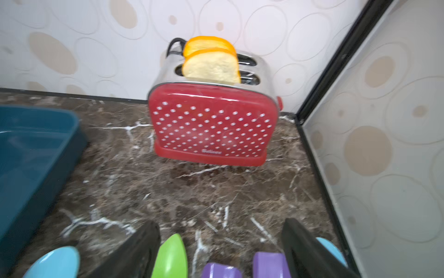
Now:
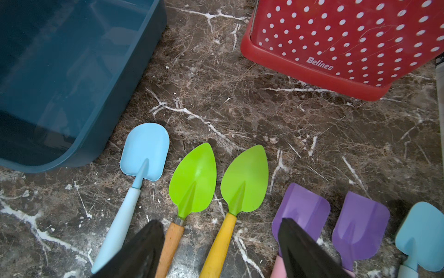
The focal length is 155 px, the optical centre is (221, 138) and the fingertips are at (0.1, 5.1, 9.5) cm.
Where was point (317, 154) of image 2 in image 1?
[230, 223]
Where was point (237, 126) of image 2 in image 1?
[155, 219]
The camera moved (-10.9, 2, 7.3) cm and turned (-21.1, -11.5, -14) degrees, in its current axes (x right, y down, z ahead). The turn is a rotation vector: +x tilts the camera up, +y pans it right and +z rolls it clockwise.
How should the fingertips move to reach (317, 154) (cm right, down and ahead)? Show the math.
Match in image 1: (230, 223)
Lens distortion: small
With the camera's turn undone = (230, 223) rotated by (21.1, 11.5, 14) degrees = (247, 163)
Disparity in x = 247 − 317 = -70 px
Pixels from centre = 247 − 221 = 26 px
Depth = (focal length × move right − pixels from centre × move ahead) ÷ disparity = (155 × (-10.9) − 26 × 7.3) ÷ (-70) = (-1689.5 − 189.8) ÷ (-70) = -1879.3 ÷ (-70) = 26.8 cm
Right of the camera = (x − centre x) × depth ÷ focal length = (317 − 221) × 26.8 ÷ 155 = 16.6 cm
Down from the camera = (y − centre y) × depth ÷ focal length = (154 − 138) × 26.8 ÷ 155 = 2.8 cm
From the fingertips = (right, down, depth) − fingertips = (16.6, 2.8, 26.8) − (0.1, 5.1, 9.5) = (16.5, -2.3, 17.3) cm
Would closing now pinch that exact spot? no
